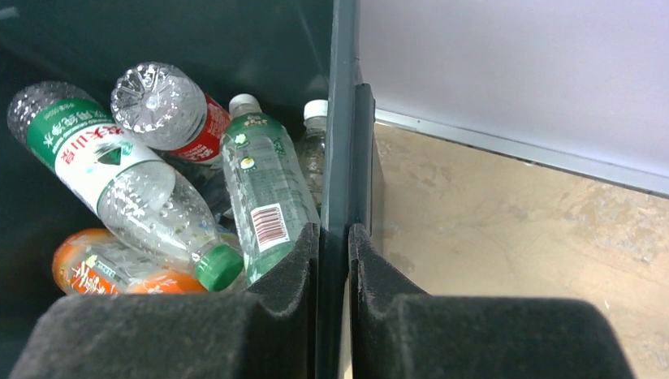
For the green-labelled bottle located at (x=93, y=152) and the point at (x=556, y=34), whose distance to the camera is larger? the point at (x=556, y=34)
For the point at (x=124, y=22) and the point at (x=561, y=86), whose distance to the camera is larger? the point at (x=561, y=86)
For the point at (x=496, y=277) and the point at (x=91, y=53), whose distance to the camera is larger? the point at (x=496, y=277)
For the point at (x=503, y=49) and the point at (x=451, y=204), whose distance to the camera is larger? the point at (x=451, y=204)
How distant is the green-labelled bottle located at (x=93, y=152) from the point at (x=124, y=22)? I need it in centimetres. ~10.1 centimetres
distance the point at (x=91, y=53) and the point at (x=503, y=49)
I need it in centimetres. ~36.8 centimetres
